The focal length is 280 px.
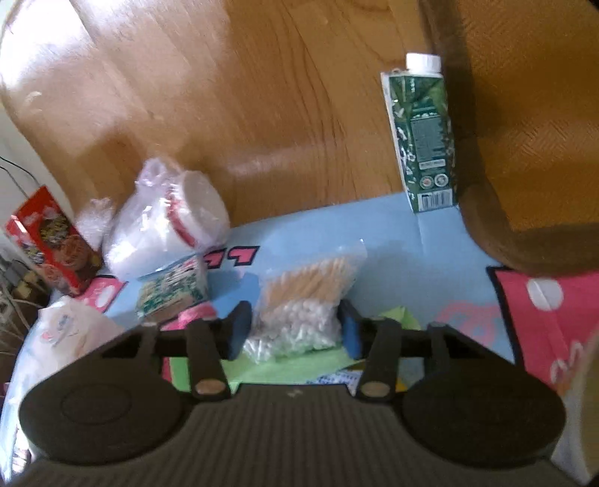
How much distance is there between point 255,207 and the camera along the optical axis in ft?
1.097

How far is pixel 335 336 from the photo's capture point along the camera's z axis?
120 mm

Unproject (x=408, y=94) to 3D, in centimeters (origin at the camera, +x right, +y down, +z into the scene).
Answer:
(9.2, -11.6, 18.7)

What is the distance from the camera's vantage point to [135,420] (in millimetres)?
42

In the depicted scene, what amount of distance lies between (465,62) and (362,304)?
0.236 metres

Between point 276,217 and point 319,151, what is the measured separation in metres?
0.093

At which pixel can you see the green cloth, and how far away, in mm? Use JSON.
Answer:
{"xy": [292, 366], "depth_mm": 122}

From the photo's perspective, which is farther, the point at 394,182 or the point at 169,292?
the point at 394,182

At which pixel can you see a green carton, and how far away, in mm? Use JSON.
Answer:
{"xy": [423, 138], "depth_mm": 204}

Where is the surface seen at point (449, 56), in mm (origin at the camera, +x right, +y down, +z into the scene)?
(144, -169, 185)

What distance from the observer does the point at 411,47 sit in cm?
20.4

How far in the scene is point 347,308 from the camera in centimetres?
11.8

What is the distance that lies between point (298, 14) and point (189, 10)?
12.0cm

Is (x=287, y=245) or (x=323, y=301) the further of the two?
(x=287, y=245)

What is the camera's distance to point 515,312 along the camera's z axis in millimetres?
123

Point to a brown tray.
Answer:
(531, 132)

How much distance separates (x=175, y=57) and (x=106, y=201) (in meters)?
0.328

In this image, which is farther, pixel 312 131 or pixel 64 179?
pixel 64 179

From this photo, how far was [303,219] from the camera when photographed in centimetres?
27.2

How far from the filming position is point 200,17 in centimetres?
21.4
